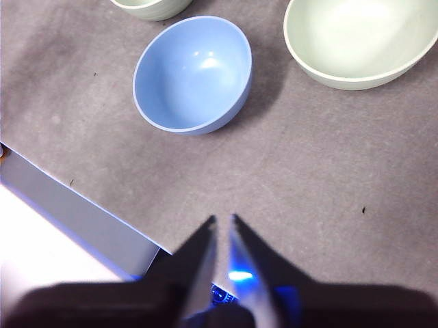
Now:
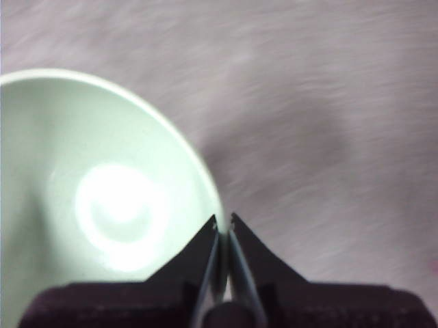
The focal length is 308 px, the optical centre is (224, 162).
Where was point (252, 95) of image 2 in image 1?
out of view
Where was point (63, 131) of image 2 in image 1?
out of view
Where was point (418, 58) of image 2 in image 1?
out of view
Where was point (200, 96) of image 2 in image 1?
out of view
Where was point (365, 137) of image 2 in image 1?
out of view
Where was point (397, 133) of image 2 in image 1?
out of view
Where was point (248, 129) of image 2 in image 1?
out of view
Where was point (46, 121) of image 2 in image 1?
out of view
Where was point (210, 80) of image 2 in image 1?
out of view
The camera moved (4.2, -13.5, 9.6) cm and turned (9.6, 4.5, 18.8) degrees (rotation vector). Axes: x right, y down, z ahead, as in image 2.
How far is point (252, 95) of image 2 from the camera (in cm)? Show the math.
Same point in image 1: out of view, so can't triangulate
Depth by eye: about 30.1 cm
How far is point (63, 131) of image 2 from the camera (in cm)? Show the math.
Same point in image 1: out of view, so can't triangulate
Depth by eye: about 15.7 cm
